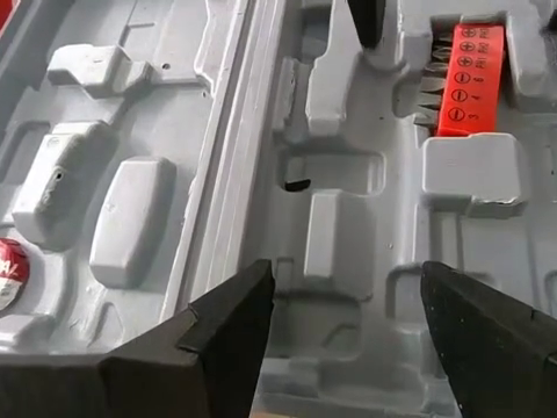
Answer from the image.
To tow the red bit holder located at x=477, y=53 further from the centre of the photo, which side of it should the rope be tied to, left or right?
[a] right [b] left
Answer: a
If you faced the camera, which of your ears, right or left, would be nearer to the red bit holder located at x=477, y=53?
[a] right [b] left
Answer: b
